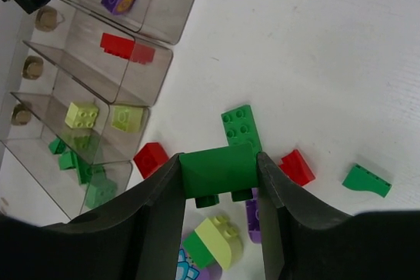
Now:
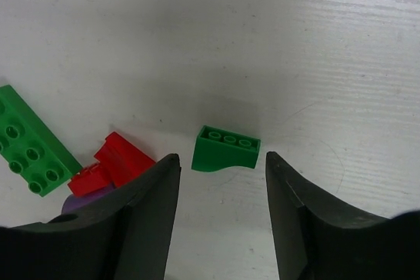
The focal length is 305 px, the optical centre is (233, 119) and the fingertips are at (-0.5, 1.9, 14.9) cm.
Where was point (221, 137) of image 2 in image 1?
[367, 172]
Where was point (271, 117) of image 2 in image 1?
[404, 172]
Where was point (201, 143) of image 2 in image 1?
[354, 170]
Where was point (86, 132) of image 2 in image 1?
[280, 145]
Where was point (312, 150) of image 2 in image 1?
out of view
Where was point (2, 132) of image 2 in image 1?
[236, 128]
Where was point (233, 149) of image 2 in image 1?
[374, 181]
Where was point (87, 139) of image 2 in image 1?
[278, 149]
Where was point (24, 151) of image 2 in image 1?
[241, 142]
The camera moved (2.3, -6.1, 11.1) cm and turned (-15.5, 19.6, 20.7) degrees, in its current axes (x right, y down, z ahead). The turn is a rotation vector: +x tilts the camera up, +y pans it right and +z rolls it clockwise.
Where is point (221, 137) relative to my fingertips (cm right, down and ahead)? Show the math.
Match in image 1: (367, 172)
Lens distortion: small
With the camera's turn undone = (367, 172) rotated by (15.5, -19.6, -20.7) degrees = (252, 60)
Shift in y = 60 - 137 = -77 px
Pixels from centre = 60 - 119 = -59 px
Depth = (focal length * move down - pixels from centre * move ahead) / shift = (305 * (-6.1) - (-59) * 11.1) / (-77) = (-1860.5 - (-654.9)) / (-77) = -1205.6 / (-77) = 15.7 cm
Right of the camera = (x - centre x) * depth / focal length = (221 - 233) * 15.7 / 305 = -0.6 cm
Down from the camera = (y - centre y) * depth / focal length = (137 - 119) * 15.7 / 305 = 0.9 cm
From the fingertips = (right, down, depth) - fingertips = (-0.6, 0.9, 15.7) - (-0.5, 1.9, 14.9) = (-0.1, -1.0, 0.8) cm
If I closed now, would that point be between the fingertips? maybe
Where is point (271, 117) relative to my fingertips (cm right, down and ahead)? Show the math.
Match in image 1: (404, 172)
Lens distortion: small
With the camera's turn undone = (404, 172) rotated by (15.5, -19.6, -20.7) degrees = (280, 49)
Shift in y = 49 - 117 = -68 px
Pixels from centre = 49 - 119 = -70 px
Depth = (focal length * move down - pixels from centre * move ahead) / shift = (305 * (-6.1) - (-70) * 11.1) / (-68) = (-1860.5 - (-777)) / (-68) = -1083.5 / (-68) = 15.9 cm
Right of the camera = (x - centre x) * depth / focal length = (271 - 233) * 15.9 / 305 = 2.0 cm
Down from the camera = (y - centre y) * depth / focal length = (117 - 119) * 15.9 / 305 = -0.1 cm
From the fingertips = (right, down, depth) - fingertips = (2.0, -0.1, 15.9) - (-0.5, 1.9, 14.9) = (2.5, -2.0, 1.0) cm
If I closed now, would that point be between the fingertips? no
